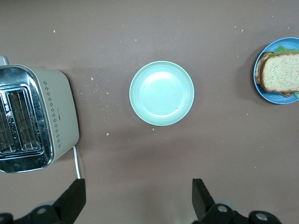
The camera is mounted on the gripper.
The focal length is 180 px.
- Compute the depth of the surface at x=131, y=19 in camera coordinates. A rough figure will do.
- 54cm.
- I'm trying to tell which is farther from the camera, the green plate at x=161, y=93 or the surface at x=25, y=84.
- The green plate at x=161, y=93.
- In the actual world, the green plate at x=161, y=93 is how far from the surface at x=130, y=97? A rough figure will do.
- 10cm.
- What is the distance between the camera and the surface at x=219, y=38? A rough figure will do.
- 55cm.
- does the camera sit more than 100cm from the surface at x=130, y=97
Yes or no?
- No.
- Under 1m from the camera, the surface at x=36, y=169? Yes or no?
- Yes.
